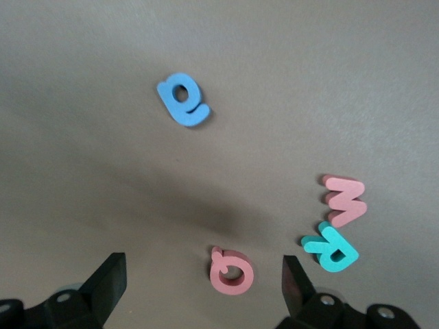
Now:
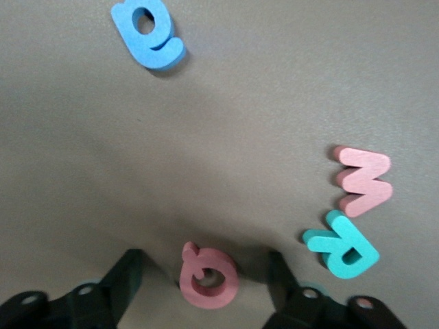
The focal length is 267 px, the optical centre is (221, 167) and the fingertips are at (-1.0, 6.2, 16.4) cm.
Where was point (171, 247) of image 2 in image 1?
[202, 250]
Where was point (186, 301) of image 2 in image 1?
[214, 289]
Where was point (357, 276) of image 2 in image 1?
[342, 270]
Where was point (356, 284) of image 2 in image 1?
[342, 276]
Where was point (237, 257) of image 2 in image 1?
[252, 256]
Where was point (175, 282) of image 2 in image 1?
[207, 275]
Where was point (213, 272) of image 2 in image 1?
[235, 268]
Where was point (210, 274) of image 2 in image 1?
[233, 269]
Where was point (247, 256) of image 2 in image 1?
[260, 255]
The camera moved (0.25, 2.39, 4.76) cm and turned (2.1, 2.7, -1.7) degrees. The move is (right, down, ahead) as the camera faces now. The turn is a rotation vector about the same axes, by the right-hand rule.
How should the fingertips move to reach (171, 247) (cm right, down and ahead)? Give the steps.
Match in image 1: (202, 250)
Lens distortion: small, but the shift is too small to rely on once the turn is undone
Estimated depth ≈ 14.4 cm
Right of the camera = (x − centre x) × depth / focal length = (171 − 221) × 14.4 / 267 = -2.7 cm
Down from the camera = (y − centre y) × depth / focal length = (247 − 167) × 14.4 / 267 = 4.3 cm
From the fingertips = (right, down, depth) − fingertips = (-2.7, 4.3, 14.4) − (-1.0, 6.2, 16.4) = (-1.7, -1.9, -2.0) cm
Between the fingers? no
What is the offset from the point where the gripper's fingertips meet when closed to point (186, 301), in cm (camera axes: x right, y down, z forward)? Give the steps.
Match in image 1: (214, 289)
Lens distortion: small, but the shift is too small to rely on once the turn is undone
Estimated depth ≈ 15.0 cm
Right of the camera = (x − centre x) × depth / focal length = (186 − 221) × 15.0 / 267 = -2.0 cm
Down from the camera = (y − centre y) × depth / focal length = (301 − 167) × 15.0 / 267 = 7.5 cm
From the fingertips = (right, down, depth) − fingertips = (-2.0, 7.5, 15.0) − (-1.0, 6.2, 16.4) = (-1.0, 1.3, -1.4) cm
Between the fingers? maybe
